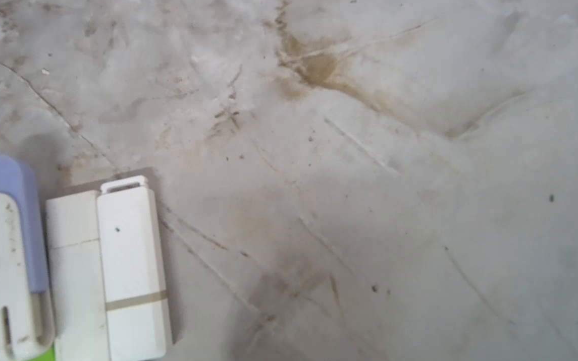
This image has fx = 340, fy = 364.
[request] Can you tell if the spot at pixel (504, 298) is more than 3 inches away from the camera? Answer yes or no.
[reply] yes
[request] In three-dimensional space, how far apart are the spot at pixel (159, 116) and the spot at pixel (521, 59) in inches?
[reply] around 5.2 inches
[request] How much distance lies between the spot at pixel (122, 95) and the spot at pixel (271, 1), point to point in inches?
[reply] around 2.6 inches
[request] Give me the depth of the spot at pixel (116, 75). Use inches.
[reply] around 5.0 inches
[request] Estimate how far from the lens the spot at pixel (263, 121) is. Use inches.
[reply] around 4.8 inches
